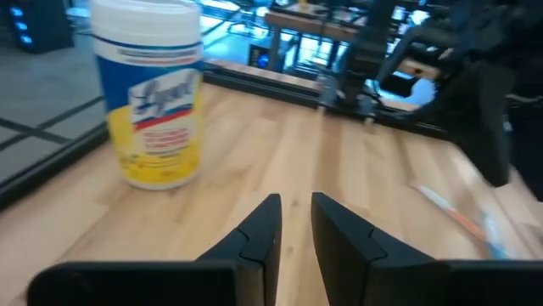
* **measured fingertip distance to the wipes tub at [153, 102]:** 23 cm.
